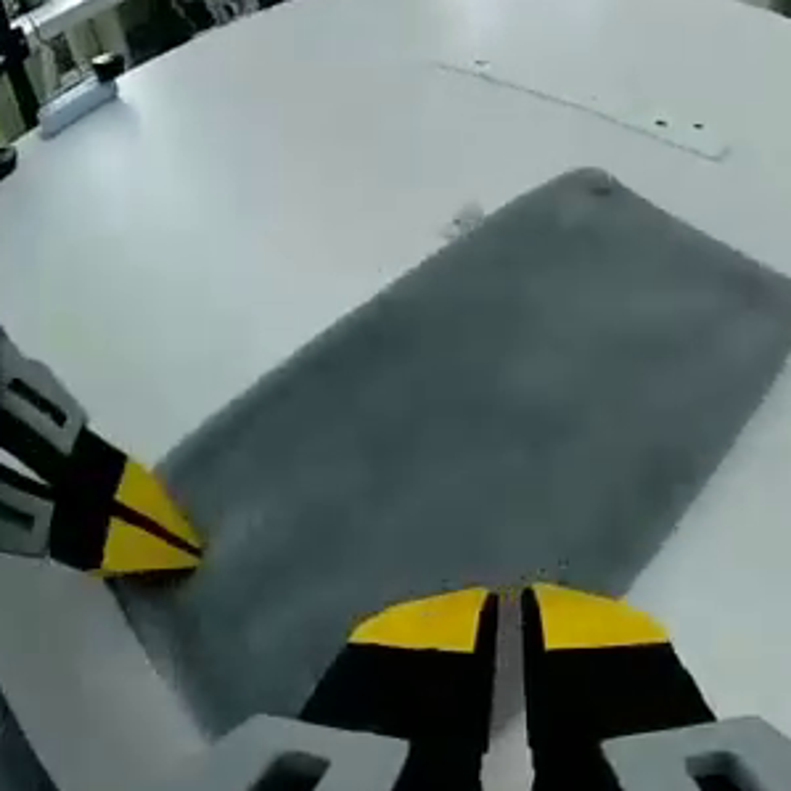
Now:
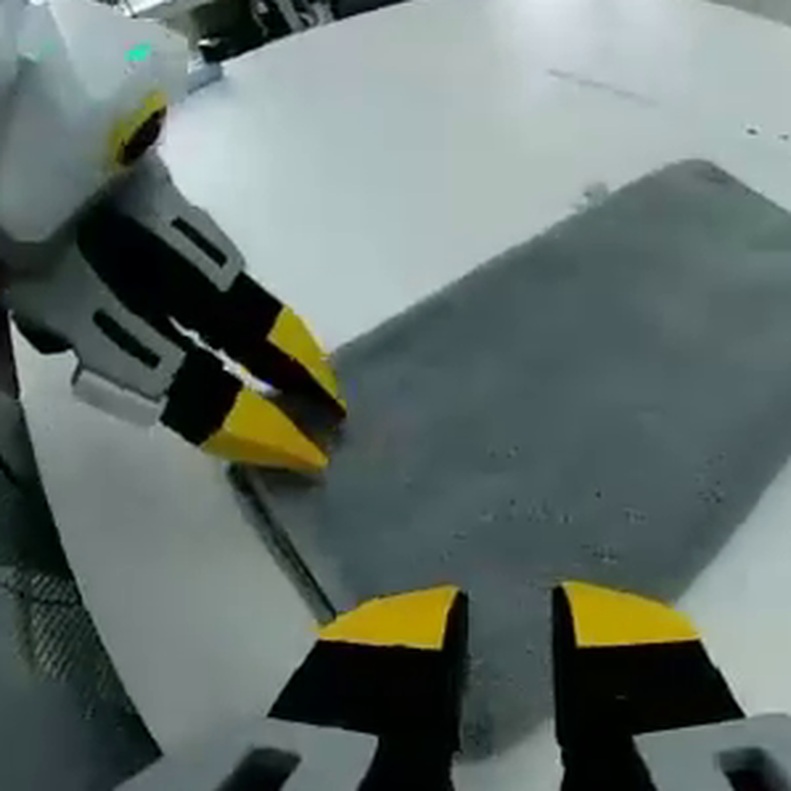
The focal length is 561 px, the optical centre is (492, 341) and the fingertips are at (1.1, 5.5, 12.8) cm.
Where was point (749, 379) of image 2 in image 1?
[650, 421]
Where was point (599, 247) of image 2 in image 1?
[470, 286]
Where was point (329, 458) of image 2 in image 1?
[199, 555]
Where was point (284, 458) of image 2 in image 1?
[160, 568]
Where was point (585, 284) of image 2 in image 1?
[455, 332]
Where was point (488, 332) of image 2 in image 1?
[349, 394]
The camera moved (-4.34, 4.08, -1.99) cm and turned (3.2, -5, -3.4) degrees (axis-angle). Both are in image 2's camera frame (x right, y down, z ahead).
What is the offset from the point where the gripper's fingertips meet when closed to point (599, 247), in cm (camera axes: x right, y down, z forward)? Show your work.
Same point in image 1: (470, 286)
Lens distortion: small
Without the rotation = (470, 286) rotated by (-3.2, 5, 3.4) degrees = (521, 318)
Parallax in x = 521 − 599 = -78 px
Pixels from centre = 521 − 492 = 29 px
Depth = (focal length × move right − pixels from centre × move ahead) ÷ parallax = (561 × (-4.34) − 29 × (-1.99)) ÷ (-78) = (-2434.74 − (-57.71)) ÷ (-78) = -2377.03 ÷ (-78) = 30.5 cm
Right of the camera = (x − centre x) × depth ÷ focal length = (599 − 492) × 30.5 ÷ 561 = 5.8 cm
Down from the camera = (y − centre y) × depth ÷ focal length = (247 − 341) × 30.5 ÷ 561 = -5.1 cm
From the fingertips = (right, down, depth) − fingertips = (5.8, -5.1, 30.5) − (1.1, 5.5, 12.8) = (4.7, -10.6, 17.7) cm
Between the fingers? no
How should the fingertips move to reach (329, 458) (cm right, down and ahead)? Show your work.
Same point in image 1: (199, 555)
Lens distortion: too large to triangulate
Depth by eye ≈ 21.9 cm
Right of the camera ≈ -6.7 cm
Down from the camera ≈ 4.8 cm
From the fingertips = (right, down, depth) − fingertips = (-6.7, 4.8, 21.9) − (1.1, 5.5, 12.8) = (-7.8, -0.7, 9.1) cm
Between the fingers? no
